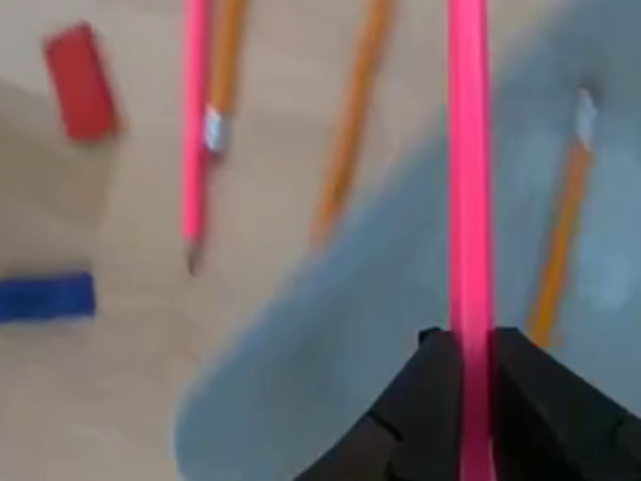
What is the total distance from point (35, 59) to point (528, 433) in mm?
287

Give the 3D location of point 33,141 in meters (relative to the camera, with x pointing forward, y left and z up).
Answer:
(0.300, 0.122, 0.043)

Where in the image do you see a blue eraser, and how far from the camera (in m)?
[37, 299], 0.293 m

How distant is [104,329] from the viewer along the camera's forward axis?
288mm

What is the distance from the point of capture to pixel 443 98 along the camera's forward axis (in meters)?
0.245

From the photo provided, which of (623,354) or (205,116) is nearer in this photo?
(623,354)

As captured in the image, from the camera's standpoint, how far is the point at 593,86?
22.8 cm

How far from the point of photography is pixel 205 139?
27.4 cm

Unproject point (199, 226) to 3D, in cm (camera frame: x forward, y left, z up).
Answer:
(27.4, 4.8, 0.6)

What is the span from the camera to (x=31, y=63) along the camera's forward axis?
302 mm

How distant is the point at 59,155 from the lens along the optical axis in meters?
0.296

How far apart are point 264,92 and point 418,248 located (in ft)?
0.290

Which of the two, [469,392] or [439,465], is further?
[469,392]

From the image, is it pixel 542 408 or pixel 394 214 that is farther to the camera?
pixel 394 214

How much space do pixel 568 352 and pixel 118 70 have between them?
215mm

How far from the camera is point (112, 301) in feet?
0.941

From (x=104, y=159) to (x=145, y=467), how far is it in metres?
0.129

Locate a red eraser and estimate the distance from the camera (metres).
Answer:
[80,84], 0.289 metres

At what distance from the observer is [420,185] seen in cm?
24.6
